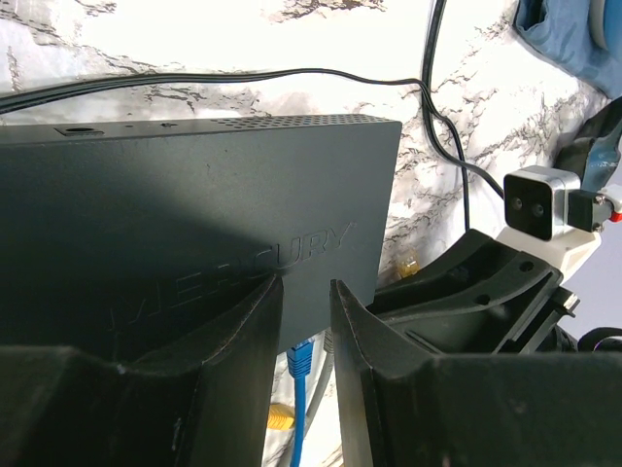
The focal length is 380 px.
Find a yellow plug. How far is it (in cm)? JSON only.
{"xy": [282, 418], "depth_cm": 21.3}
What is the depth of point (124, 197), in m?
0.10
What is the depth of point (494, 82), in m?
0.28
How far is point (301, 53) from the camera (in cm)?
15.3
